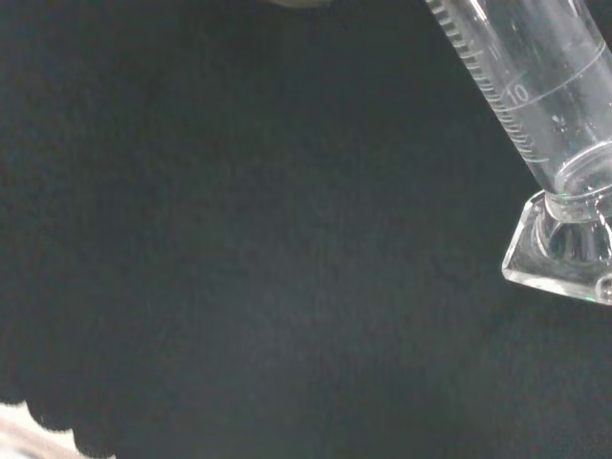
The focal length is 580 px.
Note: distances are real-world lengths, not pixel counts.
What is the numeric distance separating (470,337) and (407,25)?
0.179 metres

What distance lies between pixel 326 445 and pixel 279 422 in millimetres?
34

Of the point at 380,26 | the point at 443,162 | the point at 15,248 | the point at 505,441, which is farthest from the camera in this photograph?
the point at 505,441

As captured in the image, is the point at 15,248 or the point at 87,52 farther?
the point at 15,248

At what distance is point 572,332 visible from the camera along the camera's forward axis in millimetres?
342

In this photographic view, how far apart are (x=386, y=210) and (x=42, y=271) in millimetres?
202

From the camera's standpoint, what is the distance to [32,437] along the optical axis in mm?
378

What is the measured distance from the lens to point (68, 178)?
1.062ft

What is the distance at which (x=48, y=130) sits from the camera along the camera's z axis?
0.315m

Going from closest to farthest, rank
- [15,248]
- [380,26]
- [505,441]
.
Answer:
[380,26], [15,248], [505,441]

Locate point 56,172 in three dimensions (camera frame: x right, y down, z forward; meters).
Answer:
(-0.138, -0.032, 0.323)

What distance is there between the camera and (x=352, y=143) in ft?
1.024

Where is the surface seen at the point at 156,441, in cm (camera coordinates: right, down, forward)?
(-9.7, 13.5, 37.5)

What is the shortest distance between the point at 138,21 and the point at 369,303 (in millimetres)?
197

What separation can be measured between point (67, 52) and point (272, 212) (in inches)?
5.26

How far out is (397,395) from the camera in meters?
0.359

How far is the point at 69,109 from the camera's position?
0.311m

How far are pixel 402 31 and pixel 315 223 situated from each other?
0.362 ft

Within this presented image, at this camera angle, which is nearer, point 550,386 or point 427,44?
point 427,44

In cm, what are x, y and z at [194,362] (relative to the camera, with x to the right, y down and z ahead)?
(-7.0, 8.1, 35.8)

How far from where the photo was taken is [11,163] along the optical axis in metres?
0.322

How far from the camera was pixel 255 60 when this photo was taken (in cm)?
30.0

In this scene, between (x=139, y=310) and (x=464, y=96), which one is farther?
(x=139, y=310)
